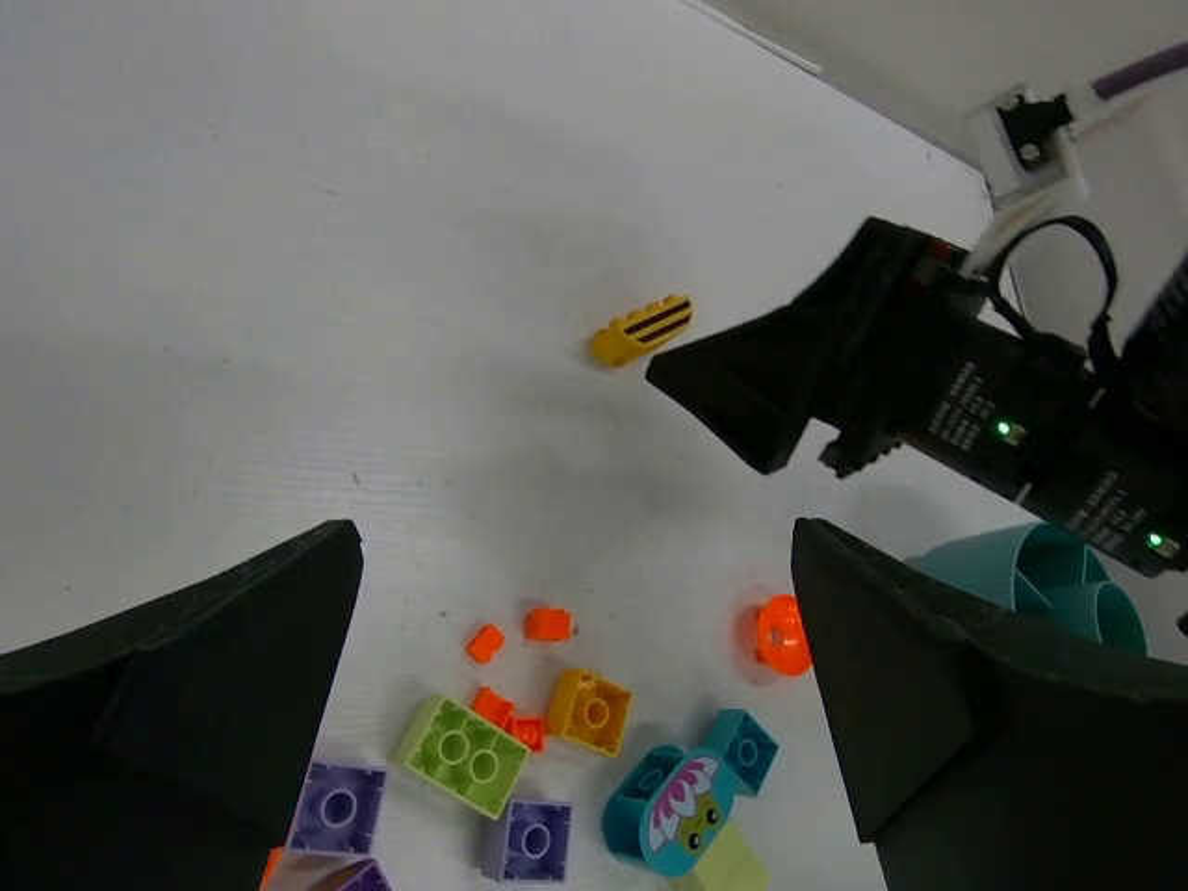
Picture this frame reflected across its horizontal center line. On which side of the orange stud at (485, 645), right or left, does the orange disc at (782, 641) land? Format: JSON
=> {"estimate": "right"}
If the orange disc's image x-coordinate (increasing rightward) were mistakenly reported using the orange stud's, would the value be too large or too small? Format: JSON
=> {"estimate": "too small"}
